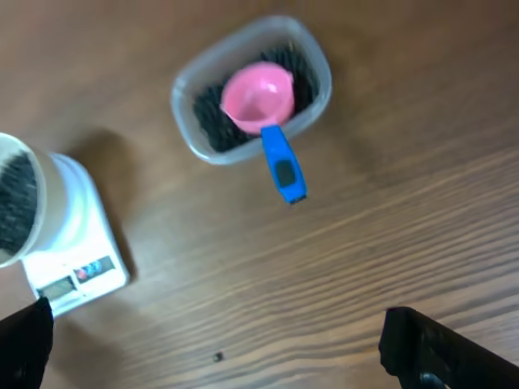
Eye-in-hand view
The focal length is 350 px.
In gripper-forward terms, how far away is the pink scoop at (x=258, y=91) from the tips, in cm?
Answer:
32.1 centimetres.
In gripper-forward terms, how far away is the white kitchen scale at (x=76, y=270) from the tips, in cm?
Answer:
32.1 centimetres.
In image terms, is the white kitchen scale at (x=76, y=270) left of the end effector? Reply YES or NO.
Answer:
YES.
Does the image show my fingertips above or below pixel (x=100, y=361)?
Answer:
Above.
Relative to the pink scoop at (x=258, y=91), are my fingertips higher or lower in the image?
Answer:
Lower.
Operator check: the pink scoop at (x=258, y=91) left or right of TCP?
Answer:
Right.
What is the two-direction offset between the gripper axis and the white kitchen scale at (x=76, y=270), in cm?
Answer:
Left by 20.4 centimetres, then down by 22.5 centimetres.
